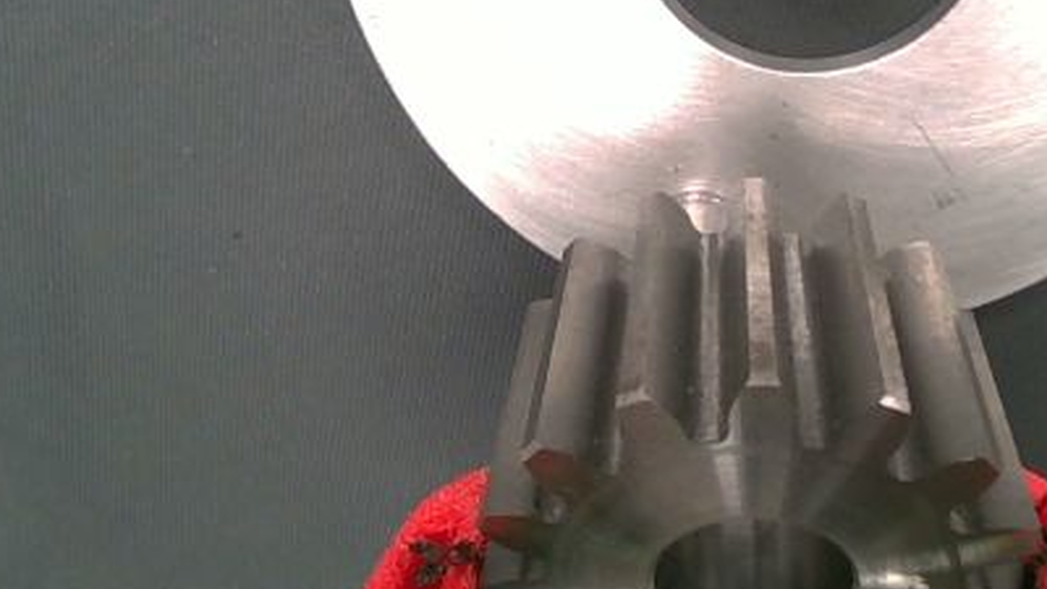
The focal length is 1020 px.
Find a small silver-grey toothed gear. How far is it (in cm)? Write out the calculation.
Position in the image: (755, 493)
Endpoints: (506, 409), (1034, 518)
Size in pixels = √((1034 - 506)² + (518 - 409)²) = 539 px
Physical size ≈ 4.2 cm
Distance = focal length × physical size / size in pixels = 1020 × 4.2 / 539 = 7.9 cm
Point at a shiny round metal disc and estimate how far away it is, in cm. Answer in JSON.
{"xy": [1016, 132], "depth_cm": 14.7}
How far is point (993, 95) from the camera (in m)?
0.145
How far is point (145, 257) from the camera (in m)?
0.182
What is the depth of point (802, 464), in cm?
7.3
